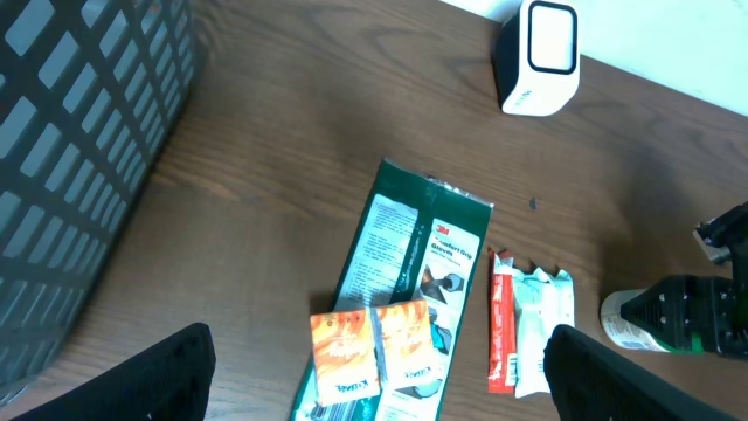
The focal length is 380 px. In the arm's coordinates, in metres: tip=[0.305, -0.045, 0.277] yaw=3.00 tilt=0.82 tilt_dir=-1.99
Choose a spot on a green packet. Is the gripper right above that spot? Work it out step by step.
Green packet: at (414, 253)
Where the gripper would land: (288, 338)
Gap right in the picture ≈ 0.123 m
Gap up in the picture ≈ 0.088 m
Picture right, in the arm's axes = (cos(yaw), sin(yaw)) = (cos(3.00), sin(3.00)) = (-0.990, 0.141)
Picture up, in the arm's axes = (-sin(yaw), cos(yaw)) = (-0.141, -0.990)
Move = gap right × picture right + gap up × picture up = 0.123 × (-0.990, 0.141) + 0.088 × (-0.141, -0.990) = (-0.134, -0.070) m
Goal = tip + move = (0.305, -0.045) + (-0.134, -0.070) = (0.171, -0.115) m
Distance to move = √((-0.134)² + (-0.070)²) = 0.151 m
Lined up (within 0.02 m)? 0.151 ≥ 0.02, so no
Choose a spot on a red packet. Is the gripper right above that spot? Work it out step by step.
Red packet: at (503, 364)
Where the gripper would land: (288, 338)
Gap right in the picture ≈ 0.220 m
Gap up in the picture ≈ -0.023 m
Picture right, in the arm's axes = (cos(yaw), sin(yaw)) = (cos(3.00), sin(3.00)) = (-0.990, 0.141)
Picture up, in the arm's axes = (-sin(yaw), cos(yaw)) = (-0.141, -0.990)
Move = gap right × picture right + gap up × picture up = 0.220 × (-0.990, 0.141) + (-0.023) × (-0.141, -0.990) = (-0.215, 0.054) m
Goal = tip + move = (0.305, -0.045) + (-0.215, 0.054) = (0.090, 0.009) m
Distance to move = √((-0.215)² + 0.054²) = 0.222 m
Lined up (within 0.02 m)? 0.222 ≥ 0.02, so no
